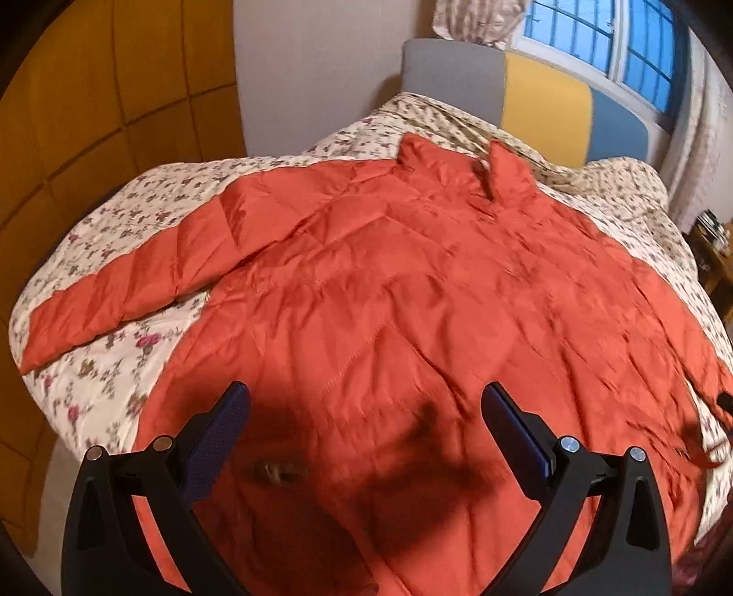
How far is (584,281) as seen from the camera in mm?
221

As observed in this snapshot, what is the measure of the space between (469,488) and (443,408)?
0.156ft

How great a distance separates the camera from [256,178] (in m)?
0.300

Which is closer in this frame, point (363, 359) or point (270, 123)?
point (363, 359)

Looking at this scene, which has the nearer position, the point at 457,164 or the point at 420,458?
the point at 420,458

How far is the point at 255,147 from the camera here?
1.398m

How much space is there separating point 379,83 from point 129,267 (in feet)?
4.269

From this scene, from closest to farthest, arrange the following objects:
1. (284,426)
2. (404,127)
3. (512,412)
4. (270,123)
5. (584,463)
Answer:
(584,463)
(512,412)
(284,426)
(404,127)
(270,123)

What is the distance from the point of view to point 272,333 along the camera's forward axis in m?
0.179

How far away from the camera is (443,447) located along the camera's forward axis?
13.1cm

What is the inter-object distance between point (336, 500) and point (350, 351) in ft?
0.286

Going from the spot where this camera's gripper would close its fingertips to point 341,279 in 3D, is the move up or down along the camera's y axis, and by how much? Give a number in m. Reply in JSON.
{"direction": "up", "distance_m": 0.053}

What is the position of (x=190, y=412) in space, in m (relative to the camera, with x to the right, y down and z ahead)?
(-0.102, 0.062, 0.133)

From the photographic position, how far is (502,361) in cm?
15.8

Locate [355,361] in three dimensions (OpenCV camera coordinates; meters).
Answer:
(-0.006, 0.033, 0.165)

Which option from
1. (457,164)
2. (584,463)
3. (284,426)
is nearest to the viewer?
(584,463)

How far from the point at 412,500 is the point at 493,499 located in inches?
1.63

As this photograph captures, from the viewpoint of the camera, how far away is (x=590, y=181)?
2.421ft

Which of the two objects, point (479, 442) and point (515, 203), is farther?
point (515, 203)

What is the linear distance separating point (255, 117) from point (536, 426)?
1745mm

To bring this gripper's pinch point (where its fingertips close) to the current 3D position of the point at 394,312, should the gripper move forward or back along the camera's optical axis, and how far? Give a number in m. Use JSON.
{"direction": "forward", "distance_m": 0.051}

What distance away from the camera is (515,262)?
236 millimetres

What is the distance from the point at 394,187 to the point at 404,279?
0.172 metres

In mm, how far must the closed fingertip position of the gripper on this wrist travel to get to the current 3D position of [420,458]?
53

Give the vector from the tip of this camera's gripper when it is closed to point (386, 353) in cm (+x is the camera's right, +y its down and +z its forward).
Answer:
(1.3, -0.6, 3.6)

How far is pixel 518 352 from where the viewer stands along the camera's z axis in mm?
163

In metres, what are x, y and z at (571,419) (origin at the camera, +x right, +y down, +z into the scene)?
(0.128, 0.071, 0.131)
